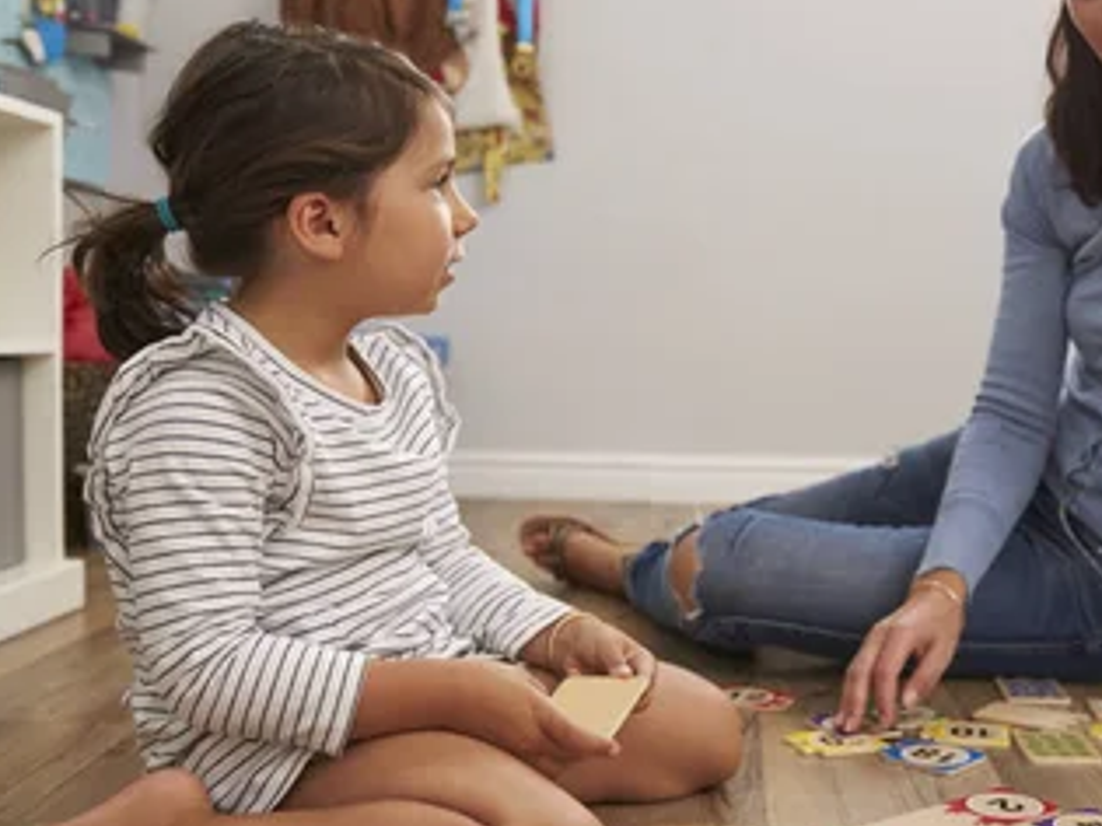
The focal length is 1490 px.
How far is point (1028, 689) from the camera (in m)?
1.548
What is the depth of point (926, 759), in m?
1.290
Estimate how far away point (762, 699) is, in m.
1.509
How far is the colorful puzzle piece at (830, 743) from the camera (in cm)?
132.5
